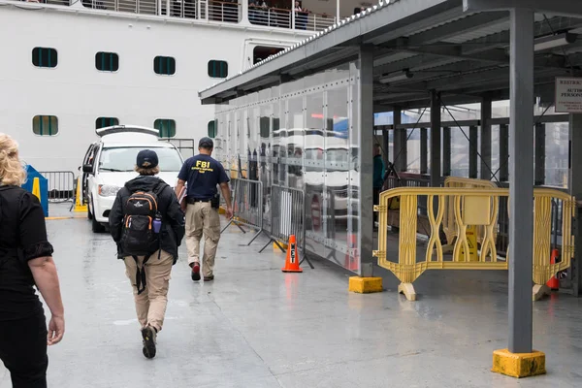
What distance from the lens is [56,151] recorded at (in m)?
26.1

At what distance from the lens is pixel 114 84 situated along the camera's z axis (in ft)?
87.7

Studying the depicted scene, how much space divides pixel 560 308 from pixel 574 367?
100 inches

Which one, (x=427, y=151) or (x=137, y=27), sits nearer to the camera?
(x=427, y=151)

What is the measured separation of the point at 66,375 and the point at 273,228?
24.8ft

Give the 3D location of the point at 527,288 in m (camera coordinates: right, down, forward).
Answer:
(1.92, 0.77, 6.33)

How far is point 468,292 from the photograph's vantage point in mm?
10102

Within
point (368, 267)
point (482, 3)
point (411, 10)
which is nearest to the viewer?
point (482, 3)

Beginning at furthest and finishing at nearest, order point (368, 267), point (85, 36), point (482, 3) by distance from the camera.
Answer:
point (85, 36) > point (368, 267) > point (482, 3)

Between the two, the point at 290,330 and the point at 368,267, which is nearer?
the point at 290,330

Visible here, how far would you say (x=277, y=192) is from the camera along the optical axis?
44.0ft

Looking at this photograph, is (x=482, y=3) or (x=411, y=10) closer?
(x=482, y=3)

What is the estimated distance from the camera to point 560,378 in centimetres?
623

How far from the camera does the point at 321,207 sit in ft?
38.3

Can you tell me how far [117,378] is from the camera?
20.6ft

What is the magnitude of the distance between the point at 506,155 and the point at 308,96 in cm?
455

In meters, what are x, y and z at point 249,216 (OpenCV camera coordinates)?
(-0.86, 0.47, 16.17)

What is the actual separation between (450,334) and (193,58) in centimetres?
2163

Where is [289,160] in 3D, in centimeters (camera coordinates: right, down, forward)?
(-3, -59, 1364)

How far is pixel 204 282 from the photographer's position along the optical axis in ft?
35.4

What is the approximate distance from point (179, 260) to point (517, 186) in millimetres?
7644

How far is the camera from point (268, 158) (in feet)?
50.5

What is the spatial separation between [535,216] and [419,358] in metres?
3.36
